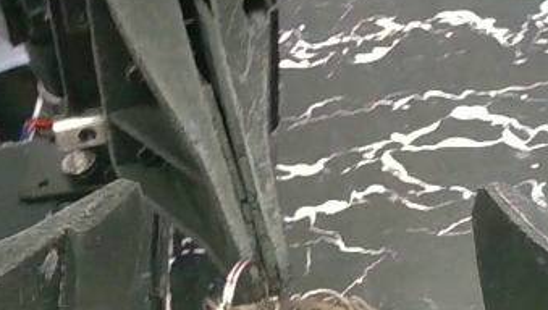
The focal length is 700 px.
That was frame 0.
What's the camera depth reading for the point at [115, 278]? about 5.3 inches
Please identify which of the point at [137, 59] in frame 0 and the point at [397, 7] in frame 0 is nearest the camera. the point at [137, 59] in frame 0
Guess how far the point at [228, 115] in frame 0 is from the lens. about 7.7 inches
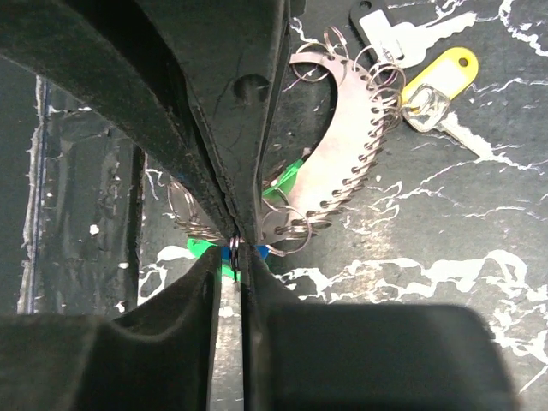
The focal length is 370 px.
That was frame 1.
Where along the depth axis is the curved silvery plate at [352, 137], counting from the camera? about 8.1 inches
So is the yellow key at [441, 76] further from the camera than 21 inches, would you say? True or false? false
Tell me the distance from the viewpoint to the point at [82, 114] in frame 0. about 9.5 inches
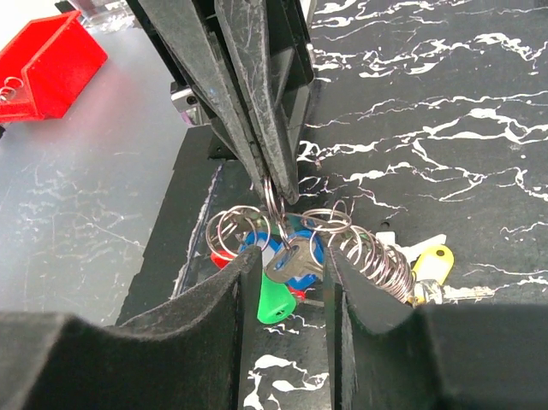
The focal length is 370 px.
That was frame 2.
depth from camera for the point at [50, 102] about 22.7 inches
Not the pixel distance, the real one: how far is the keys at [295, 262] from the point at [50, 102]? about 22.1 inches
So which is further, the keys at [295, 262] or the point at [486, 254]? the point at [486, 254]
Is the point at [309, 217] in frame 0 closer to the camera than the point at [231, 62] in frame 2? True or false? false
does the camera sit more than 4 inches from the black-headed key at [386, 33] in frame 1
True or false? true
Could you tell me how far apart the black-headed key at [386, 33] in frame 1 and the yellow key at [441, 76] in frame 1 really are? about 1.6 inches
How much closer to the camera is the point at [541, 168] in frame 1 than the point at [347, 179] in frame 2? 4.7 inches
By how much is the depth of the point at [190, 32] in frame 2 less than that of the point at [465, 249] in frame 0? 8.5 inches
